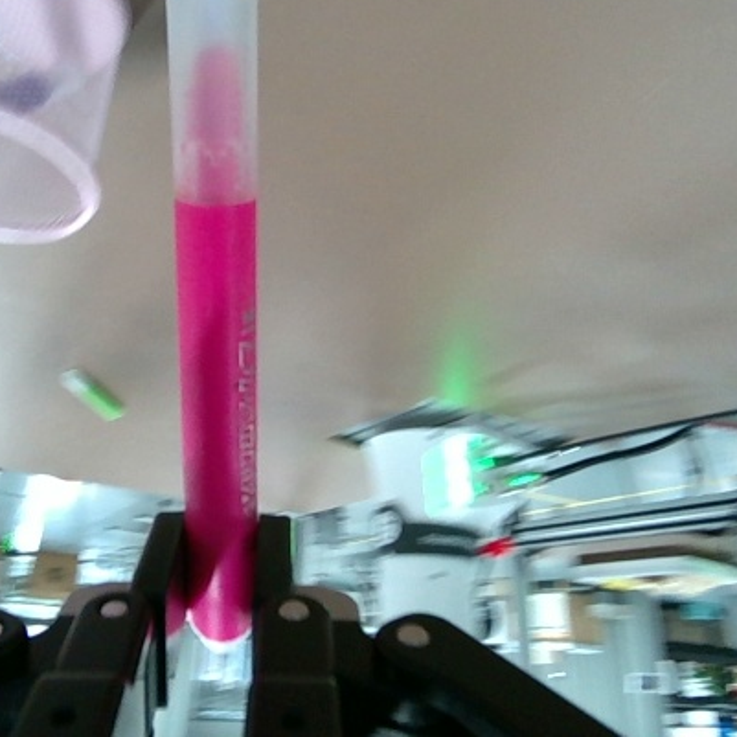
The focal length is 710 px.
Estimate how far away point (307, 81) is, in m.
0.357
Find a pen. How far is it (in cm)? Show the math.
Pixel: (214, 296)
Edge pixels: (177, 318), (258, 318)
Apparent size = 258 − 177 = 81 px
Real size ≈ 1.5 cm
Depth = focal length × real size ÷ apparent size = 710 × 1.5 ÷ 81 = 13.1 cm
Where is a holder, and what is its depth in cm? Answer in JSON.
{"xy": [45, 19], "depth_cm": 27.3}
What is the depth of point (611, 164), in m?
0.397
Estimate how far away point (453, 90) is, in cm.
35.5
